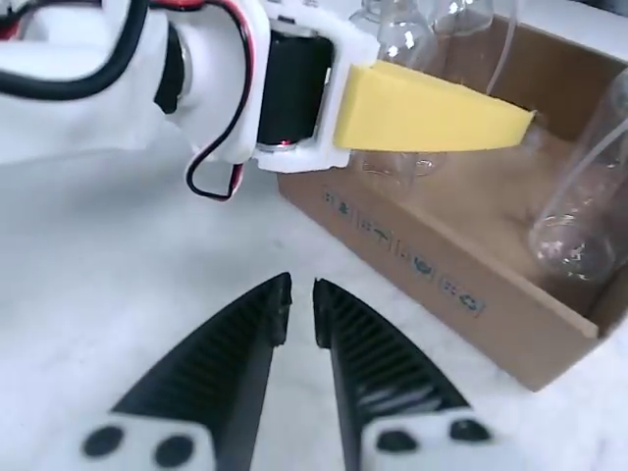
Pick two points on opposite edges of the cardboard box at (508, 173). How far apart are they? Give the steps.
True size ≈ 15.6 cm
Edges: (411, 296), (603, 56)
Size in the image = √((603 - 411)² + (296 - 56)²) = 307 px
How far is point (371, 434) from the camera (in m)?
0.077
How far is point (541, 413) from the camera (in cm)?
18.1
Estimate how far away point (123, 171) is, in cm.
26.9
